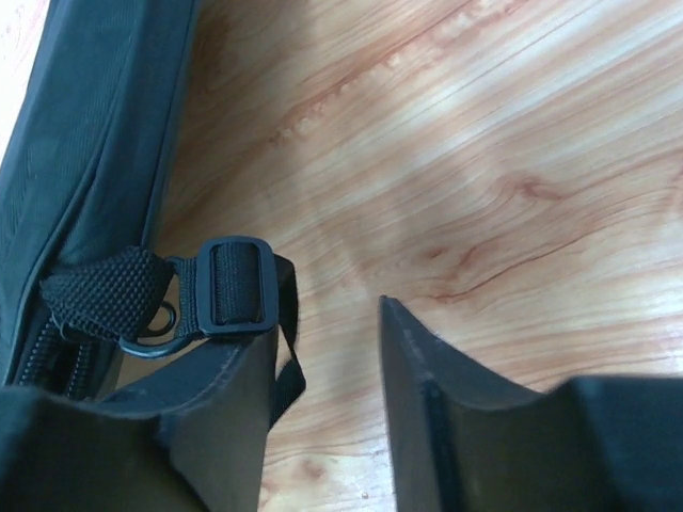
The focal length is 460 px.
| point <396, 30> distance to camera | 6.3in. |
| camera range to point <606, 37> | 5.0in. |
| estimated depth of point <315, 24> | 7.0in. |
| sensor-to-point <19, 320> distance | 4.4in. |
| depth to point <306, 291> | 7.4in. |
| point <189, 232> ↔ point <306, 291> distance | 3.0in. |
